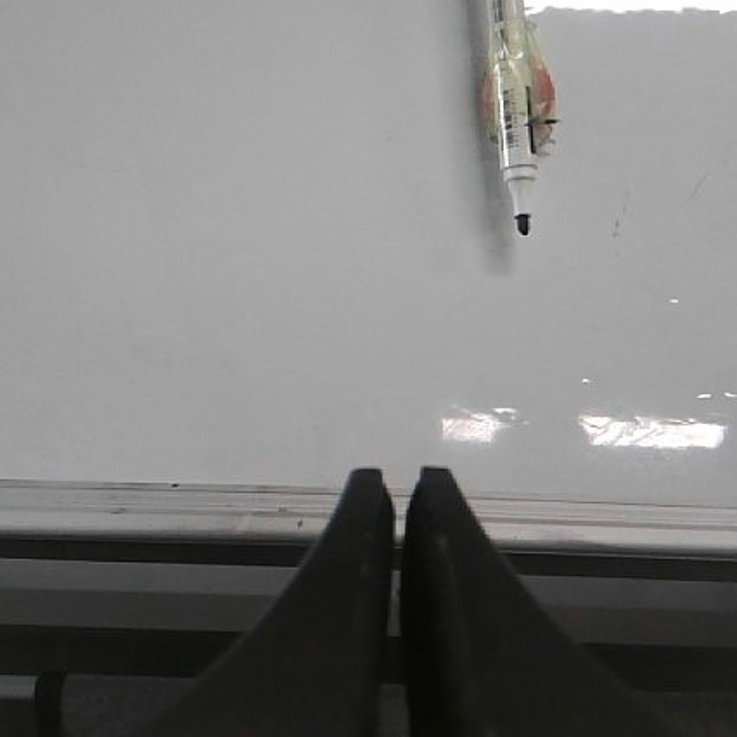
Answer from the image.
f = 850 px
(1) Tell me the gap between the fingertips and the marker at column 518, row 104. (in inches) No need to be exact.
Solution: 10 inches
